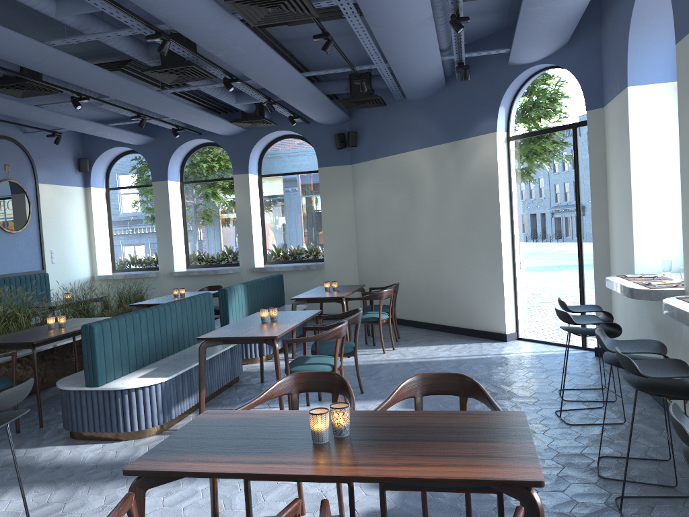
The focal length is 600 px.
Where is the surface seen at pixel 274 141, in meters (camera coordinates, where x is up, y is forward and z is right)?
(2.18, 11.09, -1.31)

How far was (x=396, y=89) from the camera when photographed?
8366mm

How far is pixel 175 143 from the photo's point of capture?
36.0 feet

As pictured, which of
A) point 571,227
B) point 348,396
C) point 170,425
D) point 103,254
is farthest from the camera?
point 103,254

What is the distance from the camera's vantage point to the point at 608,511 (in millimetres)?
3128

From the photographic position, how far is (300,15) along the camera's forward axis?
5.00 meters

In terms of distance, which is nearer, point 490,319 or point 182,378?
point 182,378

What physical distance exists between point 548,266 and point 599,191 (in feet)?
4.05

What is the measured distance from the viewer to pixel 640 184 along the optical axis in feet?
17.6

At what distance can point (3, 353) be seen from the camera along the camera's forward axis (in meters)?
4.97

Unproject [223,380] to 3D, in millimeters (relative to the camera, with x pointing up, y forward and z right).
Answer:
(-1221, 5964, -1214)

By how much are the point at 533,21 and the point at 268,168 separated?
644 centimetres

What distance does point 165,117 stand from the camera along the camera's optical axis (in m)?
9.35

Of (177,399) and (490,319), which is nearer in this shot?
(177,399)

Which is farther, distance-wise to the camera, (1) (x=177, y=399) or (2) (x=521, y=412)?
(1) (x=177, y=399)

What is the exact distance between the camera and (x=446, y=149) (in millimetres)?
8329

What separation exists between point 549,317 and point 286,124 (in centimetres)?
568

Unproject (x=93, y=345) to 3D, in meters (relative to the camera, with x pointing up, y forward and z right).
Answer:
(-0.68, 4.66, -1.96)

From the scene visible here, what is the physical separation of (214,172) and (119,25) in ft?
16.6

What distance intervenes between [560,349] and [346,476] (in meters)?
5.67

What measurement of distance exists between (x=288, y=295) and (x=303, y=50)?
4515 mm

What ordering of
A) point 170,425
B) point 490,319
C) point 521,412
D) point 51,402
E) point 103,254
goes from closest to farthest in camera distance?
1. point 521,412
2. point 170,425
3. point 51,402
4. point 490,319
5. point 103,254

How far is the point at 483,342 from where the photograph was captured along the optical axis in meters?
7.69
